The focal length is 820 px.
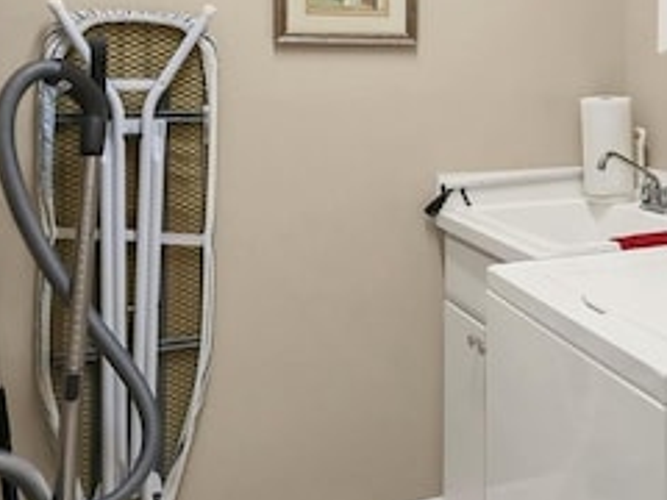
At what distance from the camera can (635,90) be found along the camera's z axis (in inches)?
97.0

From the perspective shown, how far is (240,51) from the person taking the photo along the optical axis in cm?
225

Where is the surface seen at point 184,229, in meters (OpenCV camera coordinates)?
(-0.36, -0.07, 2.29)

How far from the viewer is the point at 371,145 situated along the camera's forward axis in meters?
2.37

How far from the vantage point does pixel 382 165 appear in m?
2.38

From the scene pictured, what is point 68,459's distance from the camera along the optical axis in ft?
6.62

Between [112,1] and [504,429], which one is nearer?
[504,429]

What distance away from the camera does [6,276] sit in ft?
7.43

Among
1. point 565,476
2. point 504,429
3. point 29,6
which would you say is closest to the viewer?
point 565,476

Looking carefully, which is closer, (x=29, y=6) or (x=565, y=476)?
(x=565, y=476)

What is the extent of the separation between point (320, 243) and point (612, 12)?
1.17 metres

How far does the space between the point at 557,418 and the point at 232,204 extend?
1.23 meters

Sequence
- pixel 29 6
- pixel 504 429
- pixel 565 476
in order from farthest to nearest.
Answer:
1. pixel 29 6
2. pixel 504 429
3. pixel 565 476

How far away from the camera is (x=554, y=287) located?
141cm

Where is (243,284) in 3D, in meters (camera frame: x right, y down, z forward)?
(-0.22, 0.08, 2.37)

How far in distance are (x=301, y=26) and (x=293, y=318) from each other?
0.80 m

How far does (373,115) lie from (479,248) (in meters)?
0.52

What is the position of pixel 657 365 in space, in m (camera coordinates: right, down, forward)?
(0.42, 0.15, 1.04)

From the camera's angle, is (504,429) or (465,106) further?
(465,106)

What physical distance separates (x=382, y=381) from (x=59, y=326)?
0.84 metres

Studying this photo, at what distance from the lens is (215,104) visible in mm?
2228

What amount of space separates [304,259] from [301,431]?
0.48 m

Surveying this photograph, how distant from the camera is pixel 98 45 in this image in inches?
75.4
